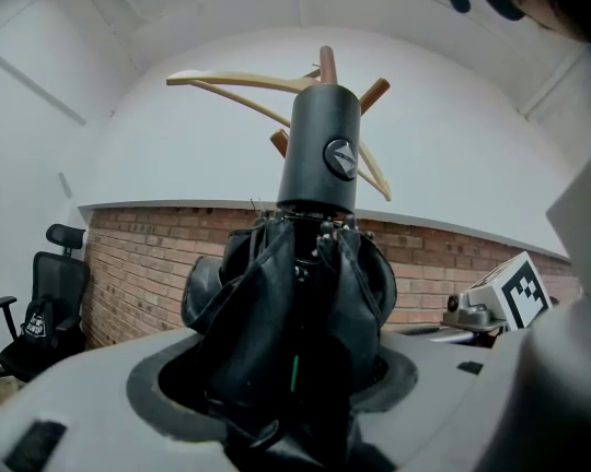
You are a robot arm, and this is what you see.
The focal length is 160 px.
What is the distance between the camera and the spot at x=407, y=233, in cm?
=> 62.4 centimeters.
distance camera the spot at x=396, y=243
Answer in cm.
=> 61.8 centimeters.
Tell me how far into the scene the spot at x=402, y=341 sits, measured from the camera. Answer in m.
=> 0.065 meters.
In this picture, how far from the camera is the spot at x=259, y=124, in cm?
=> 58.3 centimeters.
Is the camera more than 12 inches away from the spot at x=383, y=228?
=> Yep.
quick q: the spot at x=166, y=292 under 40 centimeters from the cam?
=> Nope.
